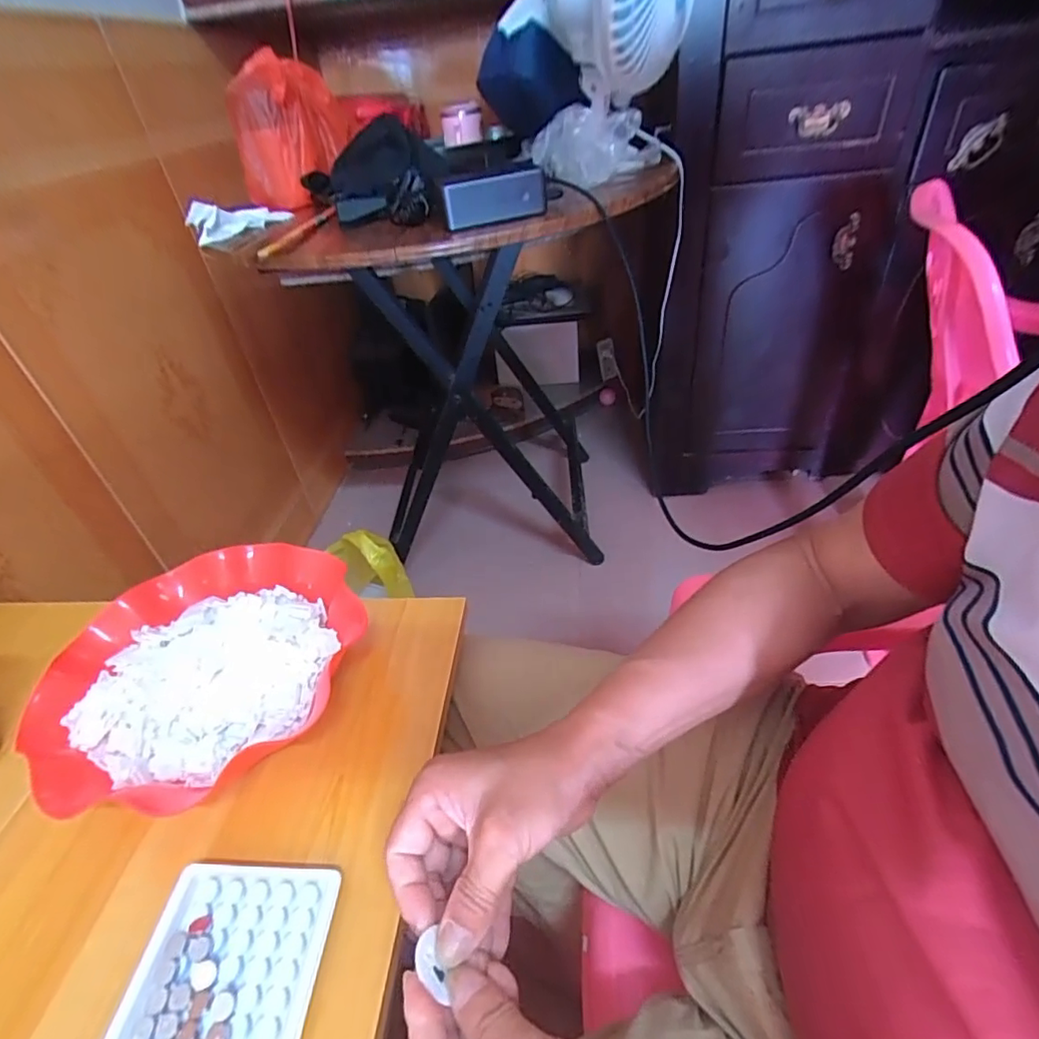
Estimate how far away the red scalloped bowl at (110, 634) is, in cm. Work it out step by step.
Opposite edges: (30, 785), (345, 573)
True span ≈ 29.4 cm
Span in the image = √((345 - 30)² + (785 - 573)²) = 380 px
Focal length ≈ 550 px
Distance = focal length × true span / span in the image = 550 × 29.4 / 380 = 42.6 cm
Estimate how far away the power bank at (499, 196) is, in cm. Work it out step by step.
Opposite edges: (442, 208), (545, 184)
True span ≈ 12.6 cm
Span in the image = √((545 - 442)² + (208 - 184)²) = 106 px
Distance = focal length × true span / span in the image = 550 × 12.6 / 106 = 65.4 cm
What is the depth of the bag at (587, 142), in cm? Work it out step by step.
Opposite edges: (529, 153), (660, 153)
True span ≈ 18.4 cm
Span in the image = 660 - 529 = 131 px
Distance = focal length × true span / span in the image = 550 × 18.4 / 131 = 77.3 cm
